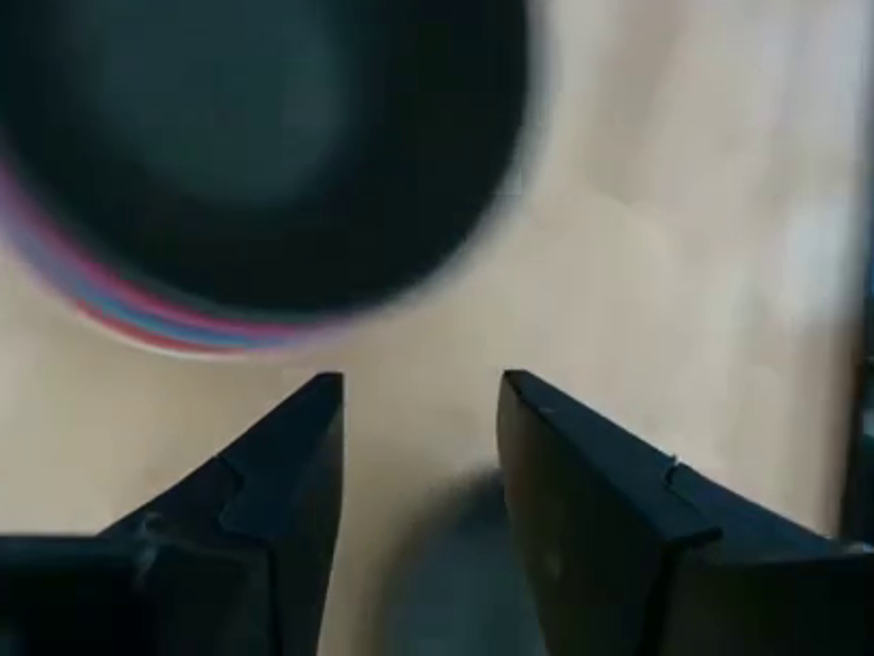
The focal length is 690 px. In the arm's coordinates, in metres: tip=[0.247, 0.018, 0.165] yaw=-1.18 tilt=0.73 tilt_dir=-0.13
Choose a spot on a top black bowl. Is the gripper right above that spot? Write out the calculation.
Top black bowl: pixel (238, 48)
Spot straight below the gripper: (196, 438)
Offset right in the image ≈ -0.014 m, after correcting for the viewing angle (in raw pixels, the point is right of the landing spot)
Offset up in the image ≈ 0.107 m
Image right, in the arm's axes = (cos(yaw), sin(yaw)) = (cos(-1.18), sin(-1.18)) = (0.381, -0.925)
Image up, in the arm's axes = (-sin(yaw), cos(yaw)) = (0.925, 0.381)
Move = offset right * image right + offset up * image up = -0.014 * (0.381, -0.925) + 0.107 * (0.925, 0.381) = (0.094, 0.054) m
Target = tip + move = (0.247, 0.018) + (0.094, 0.054) = (0.341, 0.072) m
Distance to move = sqrt(0.094^2 + 0.054^2) = 0.108 m
Lined up (within 0.02 m)? 0.108 >= 0.02, so no
